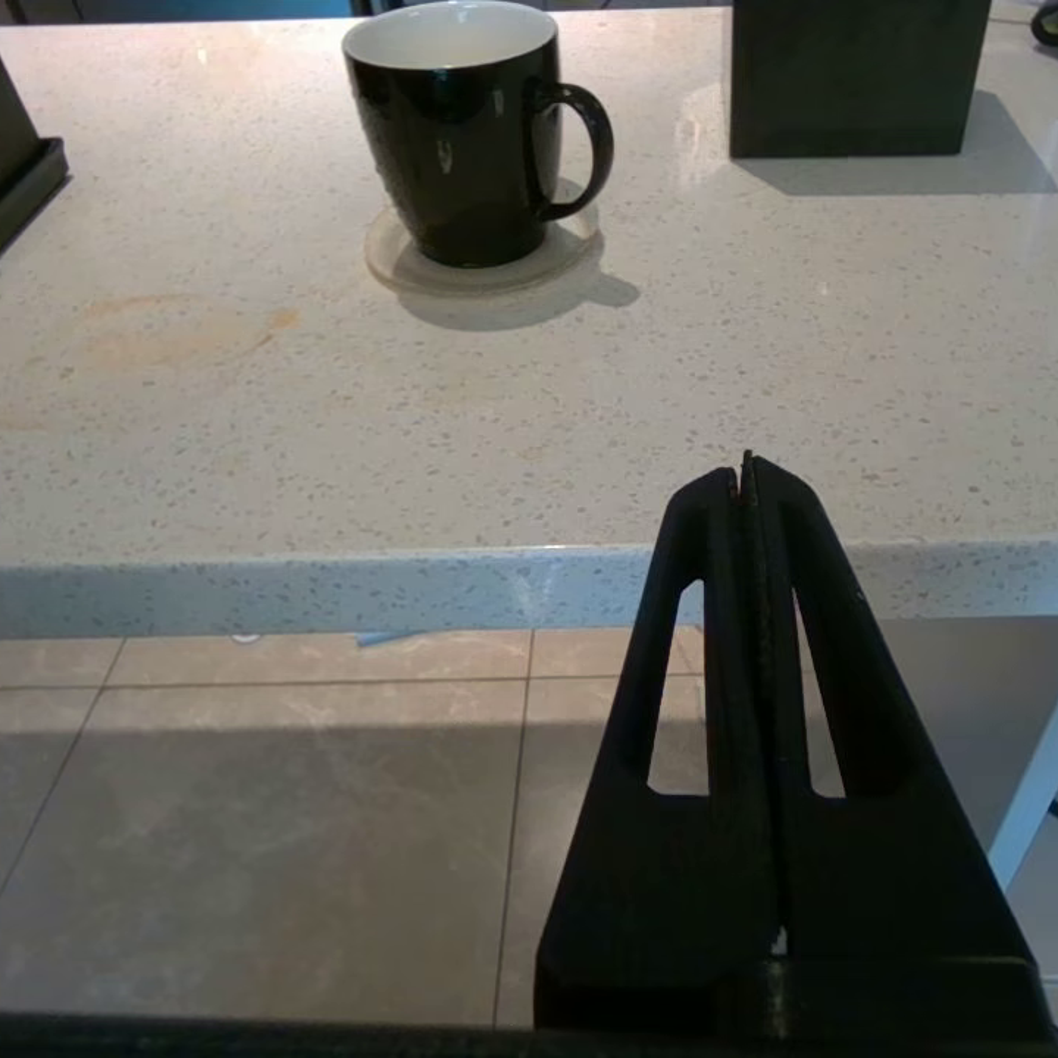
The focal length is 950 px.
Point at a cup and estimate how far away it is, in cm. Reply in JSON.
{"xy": [454, 93], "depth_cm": 35.9}
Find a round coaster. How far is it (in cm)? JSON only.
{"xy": [401, 266], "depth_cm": 41.3}
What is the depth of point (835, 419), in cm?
33.0
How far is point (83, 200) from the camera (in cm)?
47.4
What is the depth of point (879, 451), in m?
0.319
